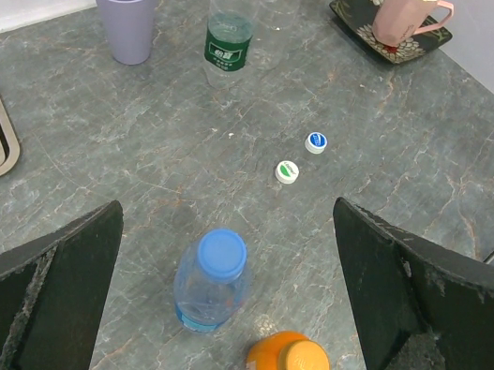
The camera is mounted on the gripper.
Prompt: Which side of the blue label @ (317,139) is its far side from the gripper, right or left, as the camera sees it?
Response: right

Prompt: If the green label @ (225,54) stays put and the blue label @ (317,139) is nudged sideways toward it, is the blue label @ (317,139) nudged left or right?
Response: left

